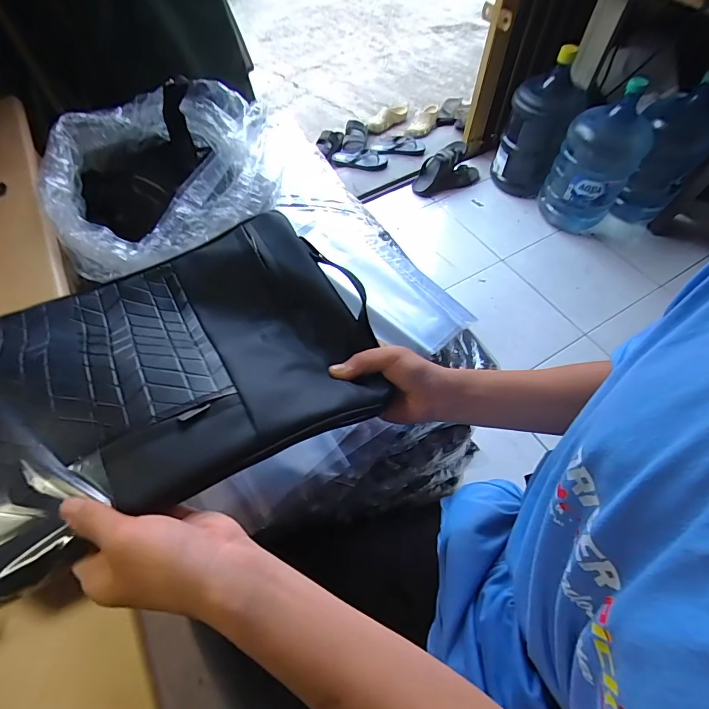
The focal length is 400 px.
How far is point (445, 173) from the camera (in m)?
1.611
